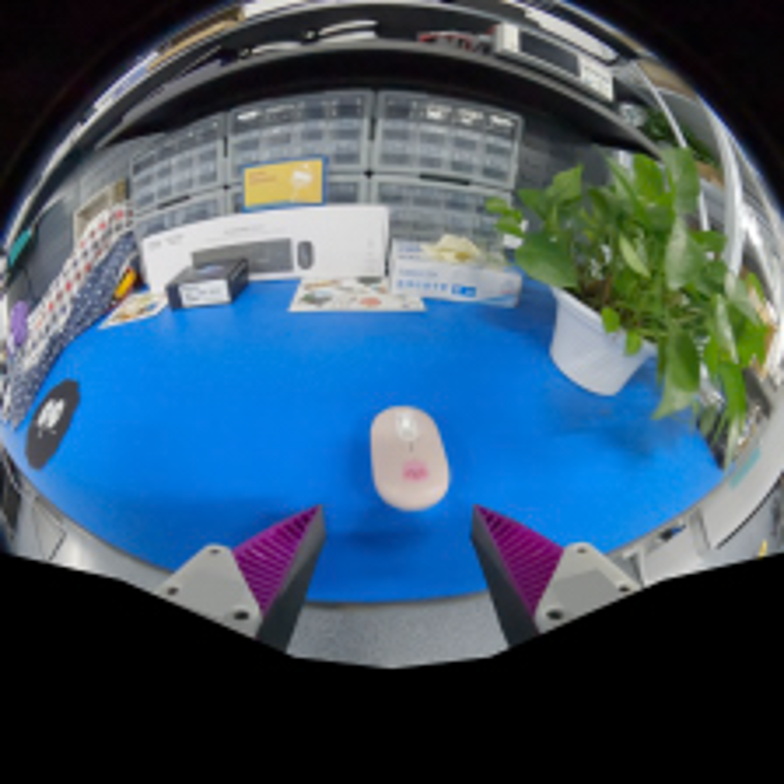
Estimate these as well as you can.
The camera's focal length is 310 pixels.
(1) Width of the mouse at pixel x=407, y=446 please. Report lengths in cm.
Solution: My estimate is 5.7 centimeters.
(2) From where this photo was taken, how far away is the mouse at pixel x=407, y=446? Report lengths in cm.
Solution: That's 23.6 centimeters.
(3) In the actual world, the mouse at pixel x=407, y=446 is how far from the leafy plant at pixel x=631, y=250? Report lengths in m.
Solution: Around 0.265 meters, point to point.
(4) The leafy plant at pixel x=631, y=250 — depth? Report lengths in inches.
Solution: Maybe 7.1 inches.
